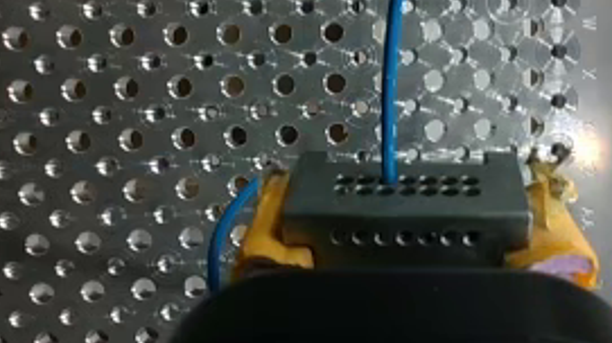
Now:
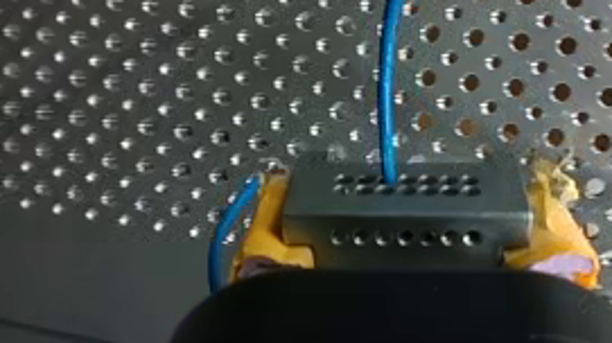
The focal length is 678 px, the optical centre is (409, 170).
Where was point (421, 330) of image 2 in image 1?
on the gripper
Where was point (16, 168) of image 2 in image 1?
out of view
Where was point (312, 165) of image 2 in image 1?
on the gripper
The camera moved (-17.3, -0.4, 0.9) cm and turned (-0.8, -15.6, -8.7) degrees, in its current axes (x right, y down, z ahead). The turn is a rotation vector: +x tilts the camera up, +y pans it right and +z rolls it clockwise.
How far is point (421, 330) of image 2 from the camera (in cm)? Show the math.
Same point in image 1: it moves with the camera, so can't triangulate
Depth by eye ≈ 8.2 cm
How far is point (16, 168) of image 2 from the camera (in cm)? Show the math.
Same point in image 1: out of view, so can't triangulate
Depth by eye ≈ 37.6 cm
